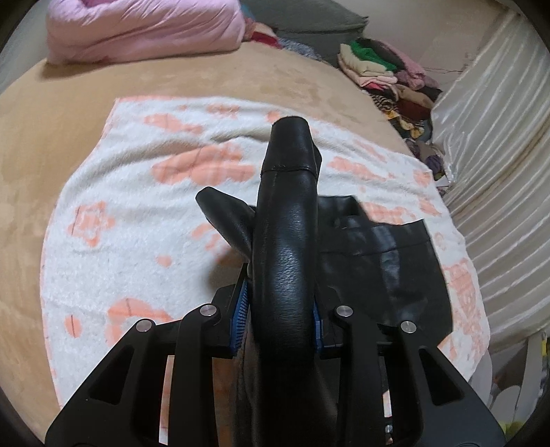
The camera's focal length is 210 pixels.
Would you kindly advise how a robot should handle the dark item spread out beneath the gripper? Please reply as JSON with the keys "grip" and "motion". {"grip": "pinch a fold or edge gently", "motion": "lift slowly so the soft material does not snag or drag the cloth under it"}
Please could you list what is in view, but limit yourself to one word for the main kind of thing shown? Textiles
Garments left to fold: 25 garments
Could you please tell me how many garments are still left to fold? 25 garments
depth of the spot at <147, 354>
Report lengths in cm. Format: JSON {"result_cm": 5.0}
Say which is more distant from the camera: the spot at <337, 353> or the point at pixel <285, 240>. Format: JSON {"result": "point at pixel <285, 240>"}
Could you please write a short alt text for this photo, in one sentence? A black gripper reaches over dark fabric lying on a patterned cloth, with folded textiles and a curtain behind.
